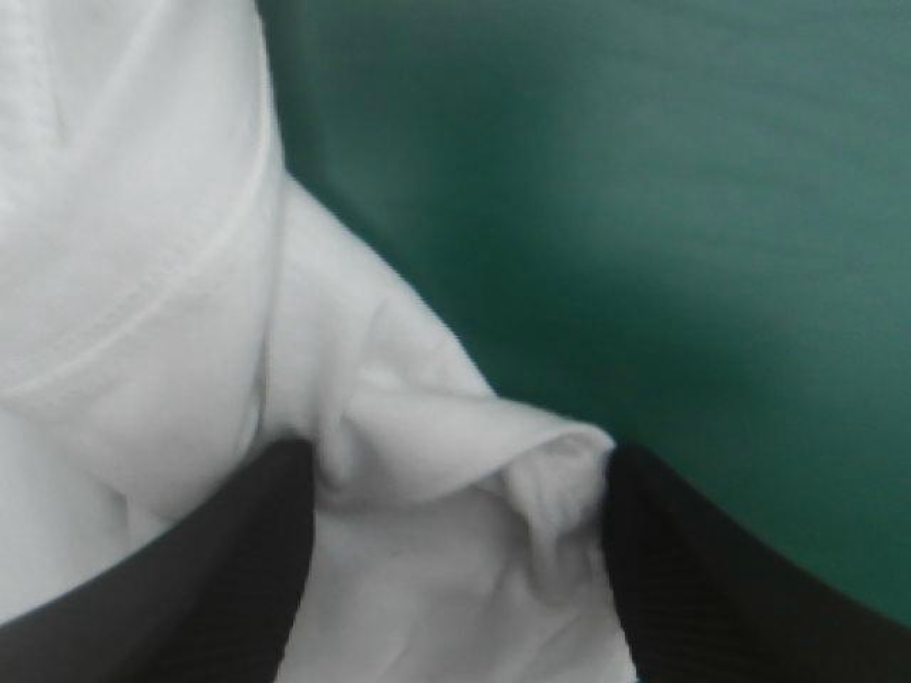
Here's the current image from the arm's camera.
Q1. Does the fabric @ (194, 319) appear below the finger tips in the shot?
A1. No.

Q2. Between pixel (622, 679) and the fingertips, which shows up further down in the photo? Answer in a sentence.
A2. Pixel (622, 679) is further down in the photo.

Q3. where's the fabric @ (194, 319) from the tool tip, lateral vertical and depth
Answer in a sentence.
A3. The gripper-frame move from the fingertips to the fabric @ (194, 319) is 4.0 cm to the left, 3.5 cm up and 0.6 cm back.

